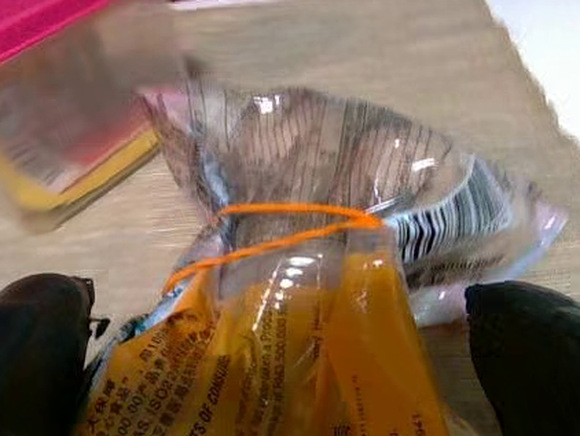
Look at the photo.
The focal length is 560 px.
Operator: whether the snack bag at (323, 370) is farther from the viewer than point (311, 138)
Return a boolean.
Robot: false
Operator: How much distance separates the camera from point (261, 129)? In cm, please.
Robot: 13.1 cm
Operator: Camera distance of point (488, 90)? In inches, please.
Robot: 8.2 in
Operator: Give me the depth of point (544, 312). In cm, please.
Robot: 8.3 cm
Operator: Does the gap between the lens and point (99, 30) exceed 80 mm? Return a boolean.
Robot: true
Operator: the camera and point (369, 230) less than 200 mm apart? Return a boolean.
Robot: true
